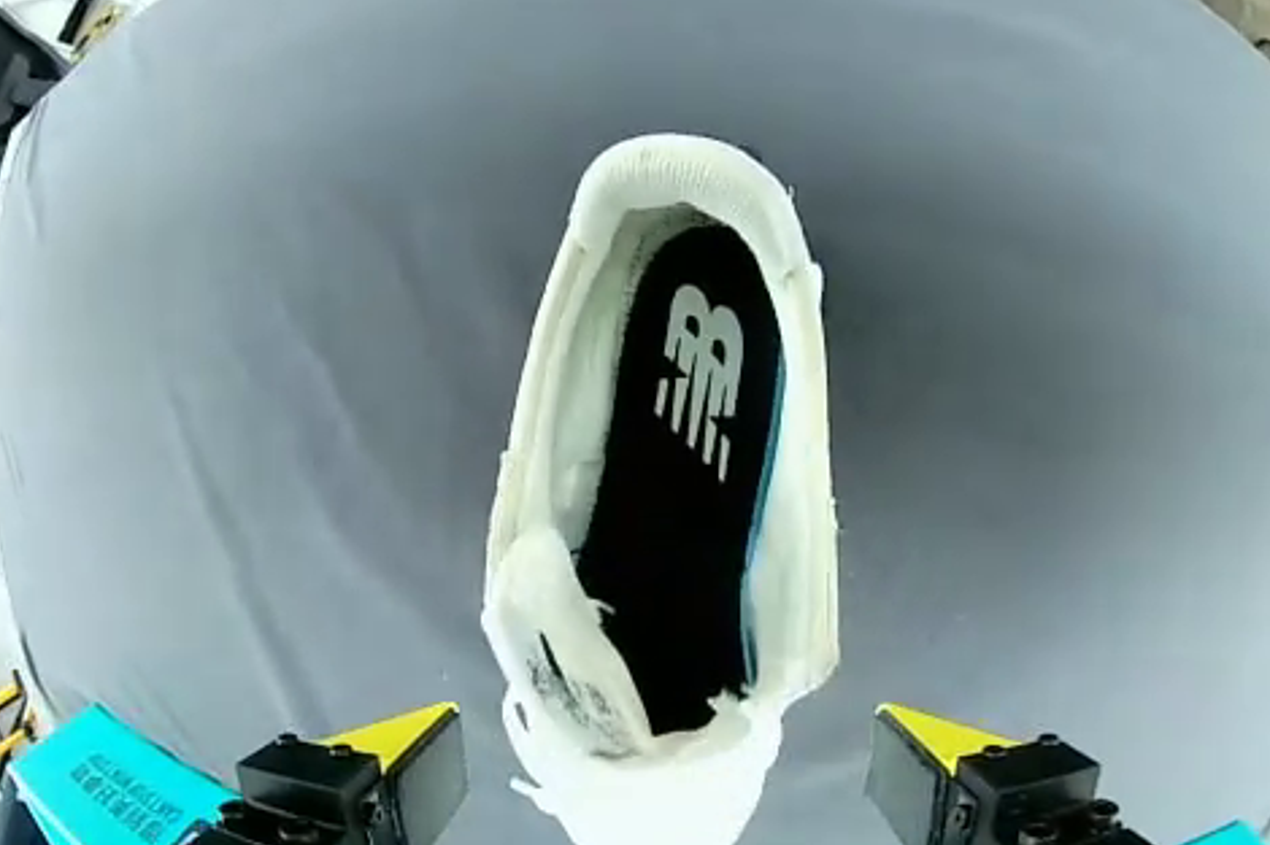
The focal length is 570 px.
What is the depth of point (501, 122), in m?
0.20
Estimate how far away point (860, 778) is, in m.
0.25
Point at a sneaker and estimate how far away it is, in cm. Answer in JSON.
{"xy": [671, 541], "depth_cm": 18.8}
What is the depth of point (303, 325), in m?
0.22
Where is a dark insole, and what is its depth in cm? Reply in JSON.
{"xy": [703, 352], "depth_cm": 17.4}
